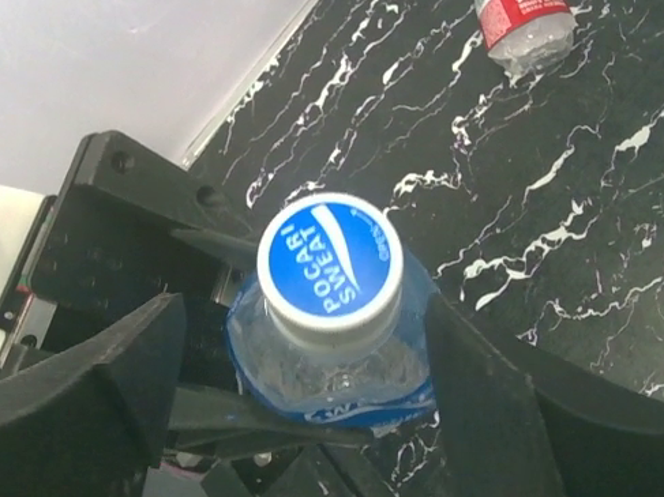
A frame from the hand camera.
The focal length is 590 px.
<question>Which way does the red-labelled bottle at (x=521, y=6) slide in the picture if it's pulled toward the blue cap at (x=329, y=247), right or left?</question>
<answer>left</answer>
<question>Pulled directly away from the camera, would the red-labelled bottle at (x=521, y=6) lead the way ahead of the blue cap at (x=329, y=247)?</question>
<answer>yes</answer>
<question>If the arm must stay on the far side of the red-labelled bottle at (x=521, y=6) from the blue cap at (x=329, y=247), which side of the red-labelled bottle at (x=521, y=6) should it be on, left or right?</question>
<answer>right</answer>
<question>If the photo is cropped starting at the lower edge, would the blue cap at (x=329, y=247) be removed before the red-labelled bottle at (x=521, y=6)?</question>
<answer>yes</answer>
